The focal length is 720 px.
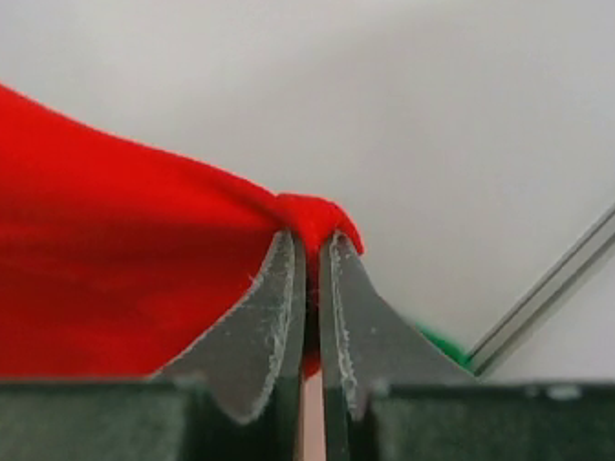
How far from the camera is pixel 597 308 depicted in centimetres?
78.2

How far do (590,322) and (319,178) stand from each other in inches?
13.71

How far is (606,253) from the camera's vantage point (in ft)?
2.664

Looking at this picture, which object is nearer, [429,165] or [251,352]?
[251,352]

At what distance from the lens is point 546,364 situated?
0.824 m

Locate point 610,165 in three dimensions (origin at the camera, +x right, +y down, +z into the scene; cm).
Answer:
(33.5, -7.1, 77.7)

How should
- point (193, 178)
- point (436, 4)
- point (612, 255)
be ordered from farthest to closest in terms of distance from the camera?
point (612, 255) → point (436, 4) → point (193, 178)

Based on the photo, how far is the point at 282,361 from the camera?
0.086 metres

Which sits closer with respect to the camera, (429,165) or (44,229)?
(44,229)

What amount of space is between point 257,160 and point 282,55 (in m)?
0.144

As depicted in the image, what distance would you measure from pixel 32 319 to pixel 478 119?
666mm

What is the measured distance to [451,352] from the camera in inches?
37.81

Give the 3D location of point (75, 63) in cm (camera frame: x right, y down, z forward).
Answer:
(-28.4, -20.5, 86.6)

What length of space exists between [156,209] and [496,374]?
0.830 metres

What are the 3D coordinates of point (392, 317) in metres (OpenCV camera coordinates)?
(0.012, 0.012, 0.101)

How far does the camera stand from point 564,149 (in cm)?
77.9

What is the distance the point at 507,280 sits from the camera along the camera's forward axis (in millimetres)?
896

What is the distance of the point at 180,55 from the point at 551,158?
0.442m

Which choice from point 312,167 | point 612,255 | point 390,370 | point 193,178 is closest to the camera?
point 390,370

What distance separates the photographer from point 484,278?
0.902 m

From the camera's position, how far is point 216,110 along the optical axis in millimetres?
856

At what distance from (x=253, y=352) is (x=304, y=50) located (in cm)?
73.0

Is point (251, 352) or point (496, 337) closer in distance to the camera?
point (251, 352)
